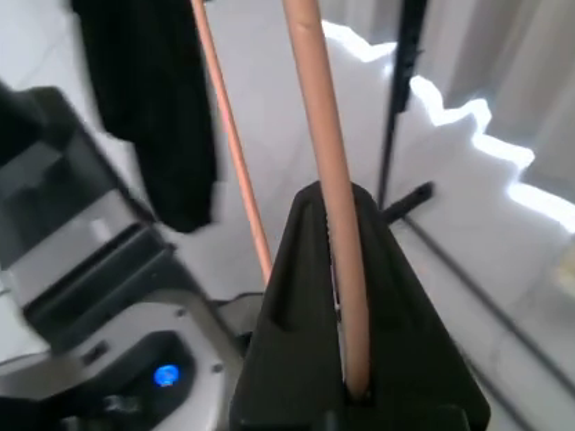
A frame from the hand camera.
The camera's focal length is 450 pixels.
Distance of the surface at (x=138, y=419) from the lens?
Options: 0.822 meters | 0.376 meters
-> 0.376 meters
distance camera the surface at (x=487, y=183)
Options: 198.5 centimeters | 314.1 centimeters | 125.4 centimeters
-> 125.4 centimeters
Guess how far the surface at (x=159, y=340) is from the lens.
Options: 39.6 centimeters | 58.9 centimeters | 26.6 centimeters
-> 39.6 centimeters
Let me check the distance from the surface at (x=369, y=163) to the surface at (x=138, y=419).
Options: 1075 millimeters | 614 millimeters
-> 1075 millimeters
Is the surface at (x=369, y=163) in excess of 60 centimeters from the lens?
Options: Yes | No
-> Yes
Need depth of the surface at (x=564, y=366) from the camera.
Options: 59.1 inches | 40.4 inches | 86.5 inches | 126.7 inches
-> 40.4 inches
